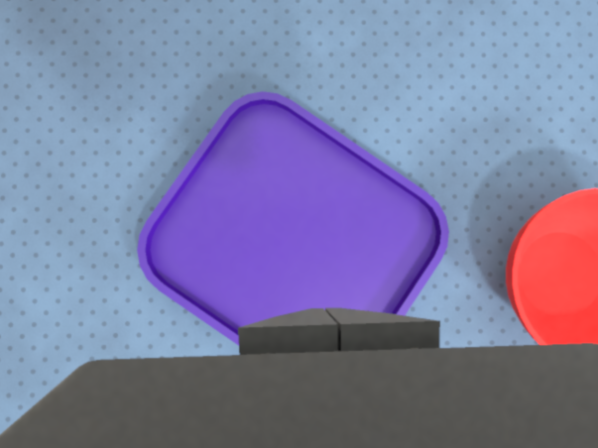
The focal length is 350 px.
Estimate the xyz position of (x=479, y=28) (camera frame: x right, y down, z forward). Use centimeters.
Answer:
(12.8, -13.9, 25.3)

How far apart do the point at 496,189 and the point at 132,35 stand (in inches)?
10.87

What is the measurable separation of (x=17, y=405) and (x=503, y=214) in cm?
35.3

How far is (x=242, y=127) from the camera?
0.795ft

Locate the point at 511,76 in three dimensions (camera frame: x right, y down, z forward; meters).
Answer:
(0.150, -0.104, 0.252)

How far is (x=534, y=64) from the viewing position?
253 mm

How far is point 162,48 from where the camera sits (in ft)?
0.807

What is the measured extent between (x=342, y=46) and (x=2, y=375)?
0.322 m

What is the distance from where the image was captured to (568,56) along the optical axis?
0.254m

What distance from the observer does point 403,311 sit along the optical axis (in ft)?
0.758

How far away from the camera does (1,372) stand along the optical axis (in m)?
0.234

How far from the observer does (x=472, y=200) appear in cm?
24.7

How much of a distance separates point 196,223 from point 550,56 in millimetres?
276

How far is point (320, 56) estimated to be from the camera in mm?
249
